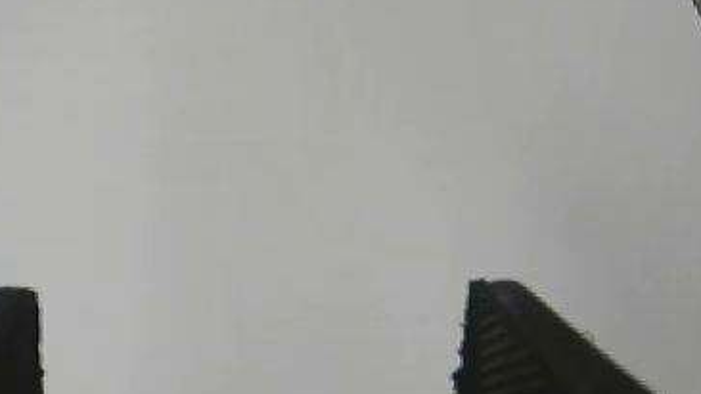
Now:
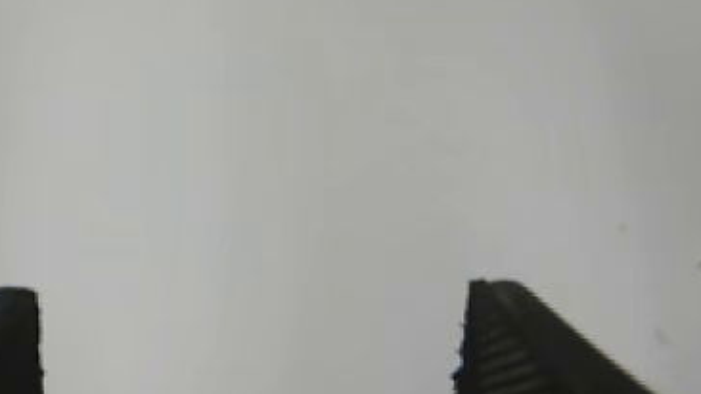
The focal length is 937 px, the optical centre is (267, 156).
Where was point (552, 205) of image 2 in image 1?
[444, 282]
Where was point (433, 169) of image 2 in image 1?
[334, 251]
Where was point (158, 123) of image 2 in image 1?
[72, 213]
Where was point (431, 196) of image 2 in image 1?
[333, 276]
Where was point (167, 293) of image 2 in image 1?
[79, 373]
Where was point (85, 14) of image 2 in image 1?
[4, 115]
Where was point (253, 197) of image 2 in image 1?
[164, 280]
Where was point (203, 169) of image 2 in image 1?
[116, 255]
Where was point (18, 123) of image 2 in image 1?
out of view
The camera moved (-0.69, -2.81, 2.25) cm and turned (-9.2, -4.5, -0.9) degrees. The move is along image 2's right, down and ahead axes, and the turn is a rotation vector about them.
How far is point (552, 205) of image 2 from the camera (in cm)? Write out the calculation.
In image 1: (444, 282)
Lens distortion: small
Corrected for the turn = (444, 282) rotated by (9.2, 4.5, 0.9) degrees = (519, 135)
Shift in y = 135 − 205 = -70 px
Pixels from centre = 135 − 156 = -21 px
Depth = (focal length × move down − pixels from centre × move ahead) ÷ shift = (937 × (-2.81) − (-21) × 2.25) ÷ (-70) = (-2632.97 − (-47.25)) ÷ (-70) = -2585.72 ÷ (-70) = 36.9 cm
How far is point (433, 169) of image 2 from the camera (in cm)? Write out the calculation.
In image 1: (334, 251)
Lens distortion: small
Corrected for the turn = (334, 251) rotated by (9.2, 4.5, 0.9) degrees = (408, 102)
Shift in y = 102 − 169 = -67 px
Pixels from centre = 102 − 156 = -54 px
Depth = (focal length × move down − pixels from centre × move ahead) ÷ shift = (937 × (-2.81) − (-54) × 2.25) ÷ (-67) = (-2632.97 − (-121.5)) ÷ (-67) = -2511.47 ÷ (-67) = 37.5 cm
